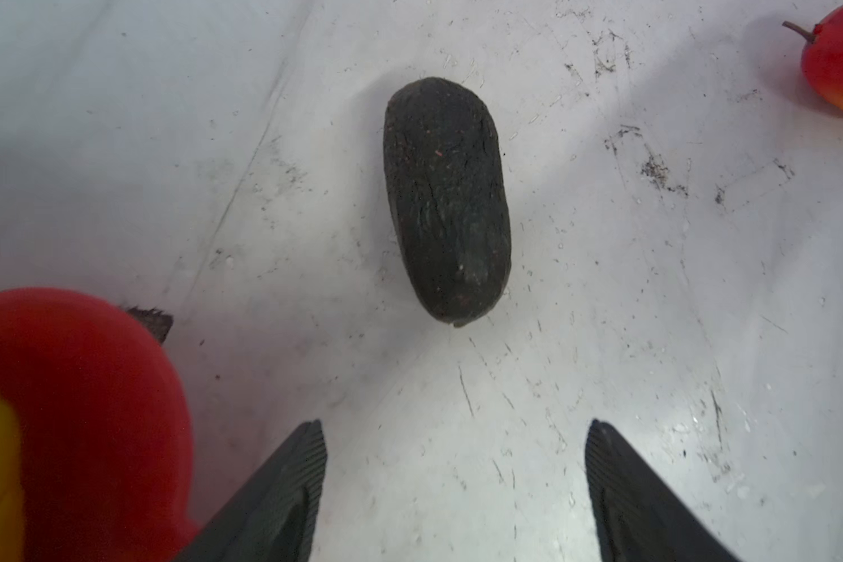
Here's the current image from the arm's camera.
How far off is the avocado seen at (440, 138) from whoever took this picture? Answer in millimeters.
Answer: 144 mm
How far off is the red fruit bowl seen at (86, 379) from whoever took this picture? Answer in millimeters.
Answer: 120 mm
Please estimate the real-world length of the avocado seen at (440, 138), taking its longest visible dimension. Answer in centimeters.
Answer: 9.1 cm
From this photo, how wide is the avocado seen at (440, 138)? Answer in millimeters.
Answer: 45 mm
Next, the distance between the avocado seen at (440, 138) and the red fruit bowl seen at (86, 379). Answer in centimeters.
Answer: 13.7 cm
